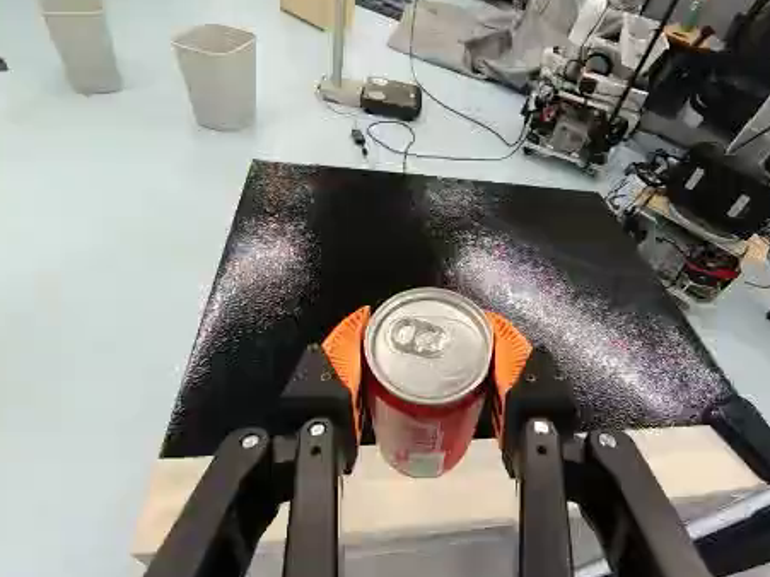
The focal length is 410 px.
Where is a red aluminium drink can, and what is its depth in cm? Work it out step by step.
Location: (429, 337)
Opposite edges: (371, 382), (482, 382)
Size in the image = 482 - 371 = 111 px
True size: about 4.1 cm
Depth = focal length * true size / size in the image = 410 * 4.1 / 111 = 15.1 cm
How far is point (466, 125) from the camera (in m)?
2.472
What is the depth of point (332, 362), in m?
0.143
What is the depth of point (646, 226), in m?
1.702
